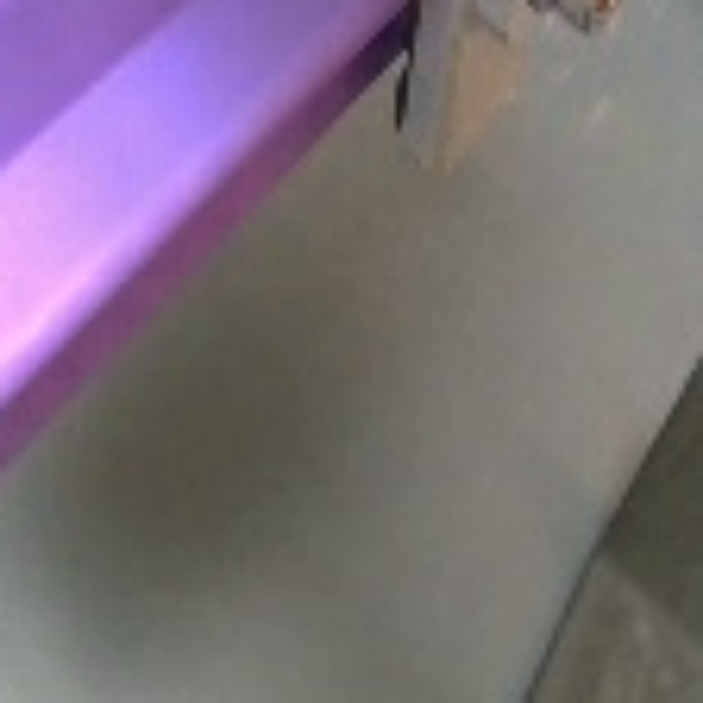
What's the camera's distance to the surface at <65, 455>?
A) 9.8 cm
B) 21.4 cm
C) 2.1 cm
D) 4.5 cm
B) 21.4 cm
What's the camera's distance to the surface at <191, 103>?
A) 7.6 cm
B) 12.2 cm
B) 12.2 cm
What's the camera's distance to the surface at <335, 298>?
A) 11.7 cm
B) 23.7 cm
B) 23.7 cm
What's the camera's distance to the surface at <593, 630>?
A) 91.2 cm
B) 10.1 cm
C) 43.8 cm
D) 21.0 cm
D) 21.0 cm
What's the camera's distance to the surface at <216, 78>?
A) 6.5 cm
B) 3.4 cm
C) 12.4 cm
C) 12.4 cm
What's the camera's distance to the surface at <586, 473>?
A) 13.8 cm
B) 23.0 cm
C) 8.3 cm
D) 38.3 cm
B) 23.0 cm
